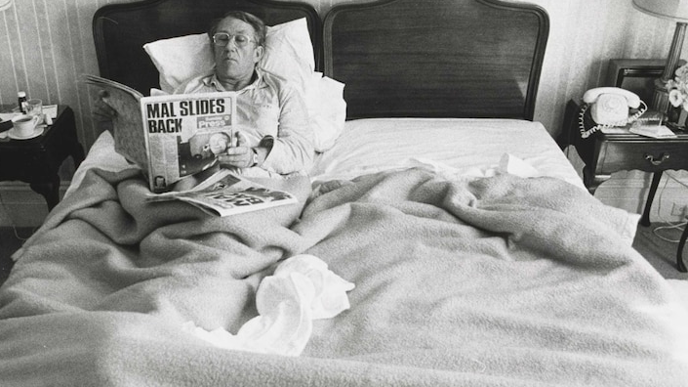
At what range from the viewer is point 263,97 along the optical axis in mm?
2278

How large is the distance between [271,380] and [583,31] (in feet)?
6.87

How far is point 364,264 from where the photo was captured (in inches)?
66.2

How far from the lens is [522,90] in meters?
2.72

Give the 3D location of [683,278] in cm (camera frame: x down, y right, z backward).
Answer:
(32, 127, -268)

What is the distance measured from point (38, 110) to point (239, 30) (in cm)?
81

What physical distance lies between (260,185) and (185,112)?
268 mm

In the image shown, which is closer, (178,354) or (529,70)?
(178,354)

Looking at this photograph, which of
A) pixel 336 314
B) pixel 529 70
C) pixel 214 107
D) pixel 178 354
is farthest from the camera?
pixel 529 70

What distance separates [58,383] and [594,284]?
113 centimetres

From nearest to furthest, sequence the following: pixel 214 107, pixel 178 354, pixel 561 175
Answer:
pixel 178 354, pixel 214 107, pixel 561 175

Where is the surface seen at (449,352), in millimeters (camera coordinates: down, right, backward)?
(299, 199, -1339)

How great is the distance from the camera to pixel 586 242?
168 cm

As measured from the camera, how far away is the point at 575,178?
229 centimetres

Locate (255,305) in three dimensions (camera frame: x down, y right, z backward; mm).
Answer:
(246, -196, -1556)

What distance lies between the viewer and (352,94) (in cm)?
270

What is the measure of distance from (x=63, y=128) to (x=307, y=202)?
43.7 inches

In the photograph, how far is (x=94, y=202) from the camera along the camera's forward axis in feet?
6.04

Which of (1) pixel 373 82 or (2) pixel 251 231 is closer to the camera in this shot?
(2) pixel 251 231

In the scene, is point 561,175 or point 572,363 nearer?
point 572,363

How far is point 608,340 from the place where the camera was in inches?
54.9

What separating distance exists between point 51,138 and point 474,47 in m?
1.55

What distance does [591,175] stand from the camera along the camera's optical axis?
2547mm
